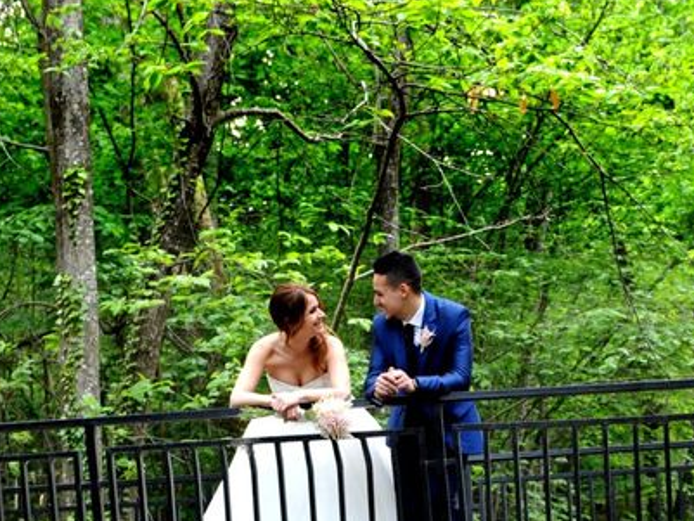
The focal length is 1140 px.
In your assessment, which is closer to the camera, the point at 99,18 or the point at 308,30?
the point at 308,30

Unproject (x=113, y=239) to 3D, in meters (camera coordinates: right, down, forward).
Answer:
(-2.84, -0.25, 13.98)

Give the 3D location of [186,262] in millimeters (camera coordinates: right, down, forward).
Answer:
(-1612, 17, 11511)

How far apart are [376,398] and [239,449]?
970 mm

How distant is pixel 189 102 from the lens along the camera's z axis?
13.8 m

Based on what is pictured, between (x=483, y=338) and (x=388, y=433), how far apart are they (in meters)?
7.17

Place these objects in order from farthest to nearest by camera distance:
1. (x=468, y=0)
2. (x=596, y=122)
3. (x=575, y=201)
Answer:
(x=575, y=201) → (x=596, y=122) → (x=468, y=0)

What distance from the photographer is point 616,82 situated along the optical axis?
1072 centimetres

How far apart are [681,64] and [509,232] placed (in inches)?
118

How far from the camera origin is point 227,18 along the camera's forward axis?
1131 centimetres

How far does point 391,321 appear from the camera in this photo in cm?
598

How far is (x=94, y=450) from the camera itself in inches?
240

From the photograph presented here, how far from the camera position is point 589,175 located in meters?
14.2

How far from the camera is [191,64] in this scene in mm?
9385

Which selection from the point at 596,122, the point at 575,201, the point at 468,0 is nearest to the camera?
the point at 468,0

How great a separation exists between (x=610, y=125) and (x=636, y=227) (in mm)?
2541

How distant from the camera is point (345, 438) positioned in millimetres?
5948

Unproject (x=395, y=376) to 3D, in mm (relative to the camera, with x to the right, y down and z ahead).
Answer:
(243, 579, 5702)

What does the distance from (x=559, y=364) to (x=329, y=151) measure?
14.2 feet

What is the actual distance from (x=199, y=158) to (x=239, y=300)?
84.1 inches

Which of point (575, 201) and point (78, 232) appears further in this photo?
point (575, 201)

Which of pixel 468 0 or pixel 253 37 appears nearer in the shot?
pixel 468 0

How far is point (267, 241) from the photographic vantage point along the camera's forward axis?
14.3 metres
